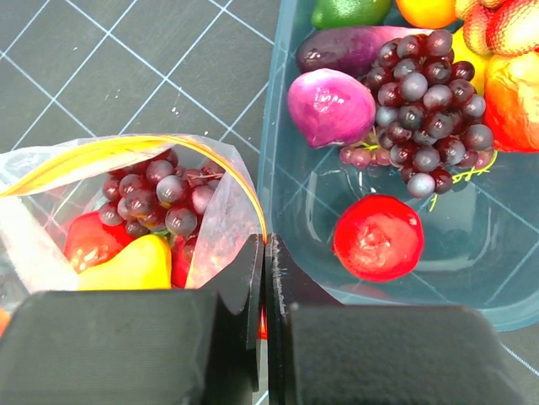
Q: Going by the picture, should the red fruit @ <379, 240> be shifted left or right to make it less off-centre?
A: left
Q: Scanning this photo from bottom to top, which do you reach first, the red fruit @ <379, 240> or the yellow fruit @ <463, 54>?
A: the red fruit
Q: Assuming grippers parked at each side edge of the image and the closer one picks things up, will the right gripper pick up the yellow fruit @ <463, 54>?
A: yes
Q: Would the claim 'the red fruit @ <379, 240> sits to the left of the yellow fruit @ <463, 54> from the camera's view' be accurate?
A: yes
